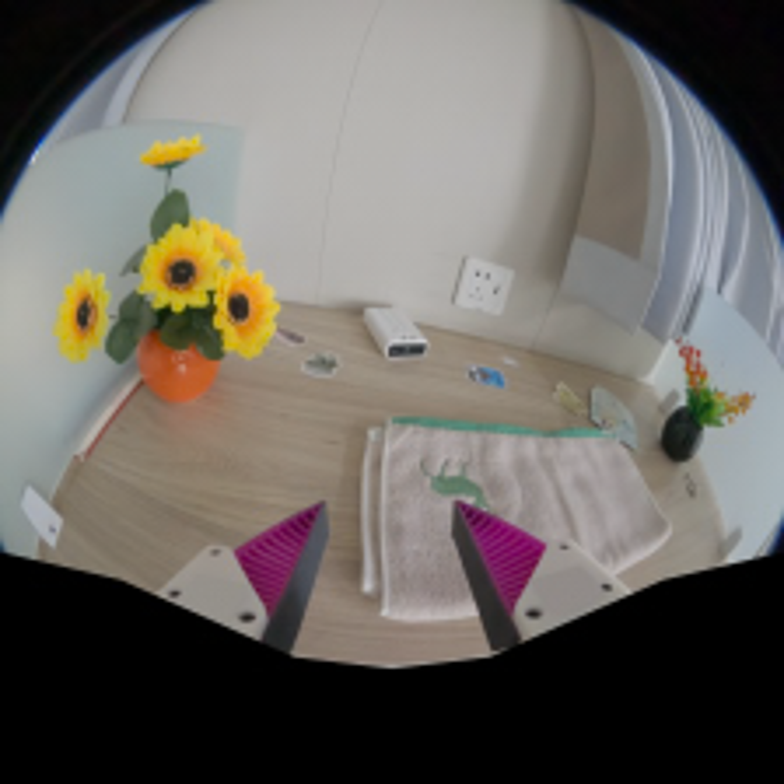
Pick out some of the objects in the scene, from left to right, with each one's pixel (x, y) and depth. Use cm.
orange vase: [176, 376]; 24.6 cm
yellow sunflower: [180, 267]; 16.3 cm
yellow sunflower: [229, 243]; 23.6 cm
yellow sunflower: [246, 306]; 21.0 cm
white power bank: [393, 330]; 43.1 cm
blue sticker: [481, 376]; 43.6 cm
white wall socket: [484, 285]; 47.4 cm
beige towel: [586, 488]; 27.5 cm

